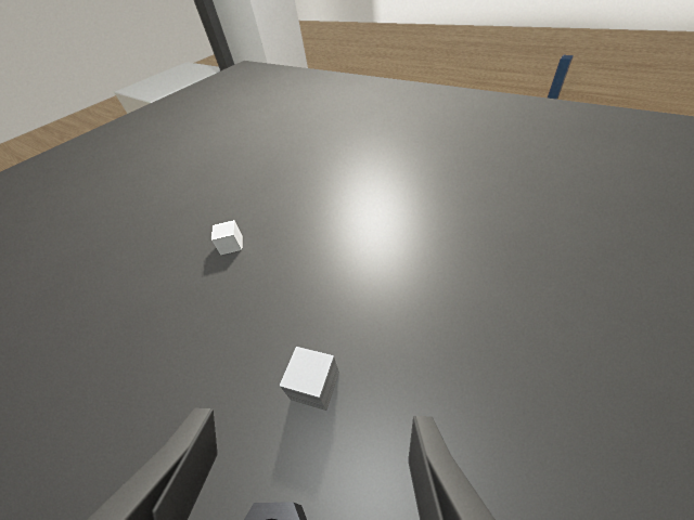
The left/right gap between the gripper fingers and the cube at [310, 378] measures 1.1cm left.
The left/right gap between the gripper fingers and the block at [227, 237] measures 11.2cm left.
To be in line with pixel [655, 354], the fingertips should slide 22.7cm right.
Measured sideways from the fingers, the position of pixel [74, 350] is 23.1cm left.
